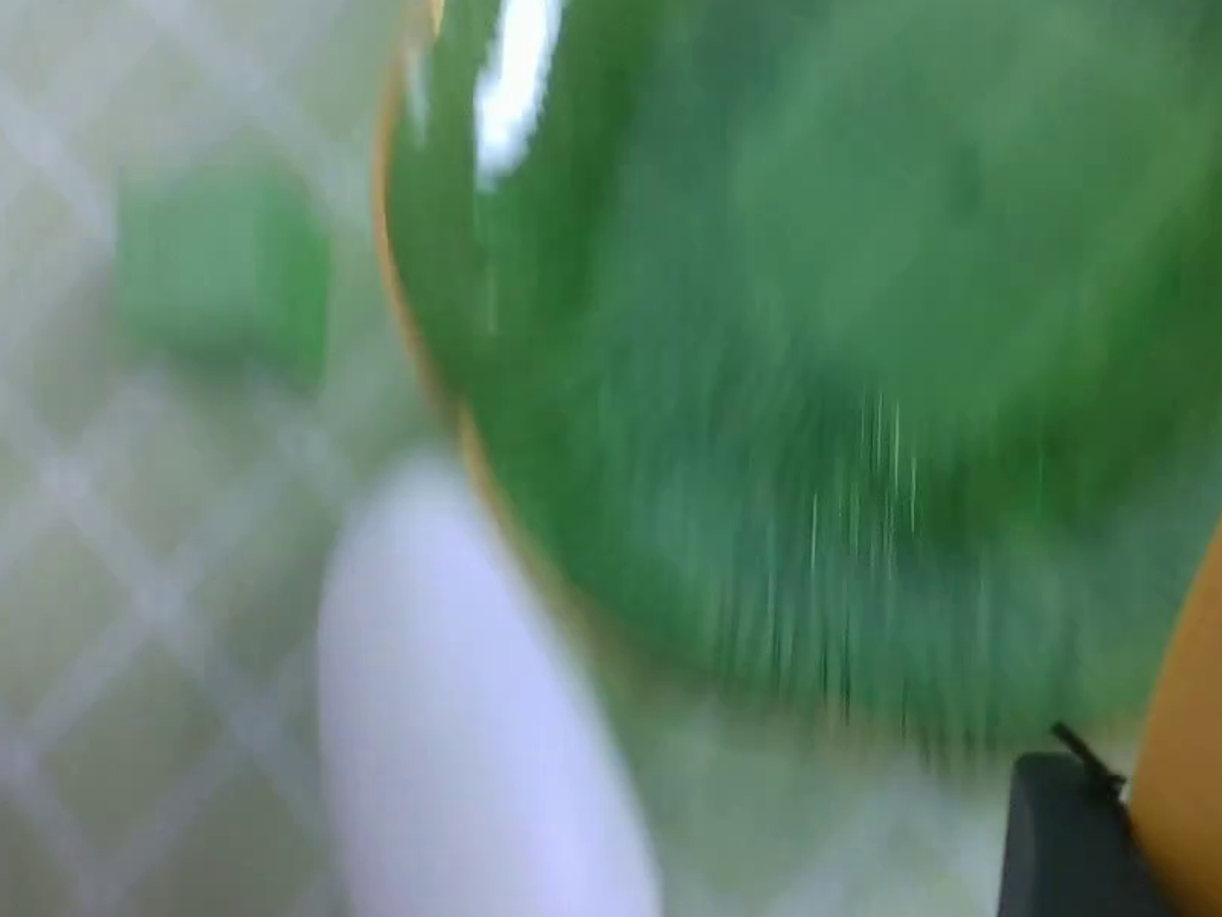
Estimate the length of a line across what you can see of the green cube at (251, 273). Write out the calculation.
Actual span: about 4.5 cm
Endpoints: (116, 273), (331, 273)
Span in pixels = 331 - 116 = 215 px
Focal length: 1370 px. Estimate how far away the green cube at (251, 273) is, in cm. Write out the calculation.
Distance from the camera = focal length * actual span / span in pixels = 1370 * 4.5 / 215 = 28.7 cm
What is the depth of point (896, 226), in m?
0.285
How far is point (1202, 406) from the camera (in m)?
0.269
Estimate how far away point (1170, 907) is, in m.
0.089
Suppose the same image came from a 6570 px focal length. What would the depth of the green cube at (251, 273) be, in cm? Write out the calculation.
Distance from the camera = focal length * actual span / span in pixels = 6570 * 4.5 / 215 = 137.5 cm
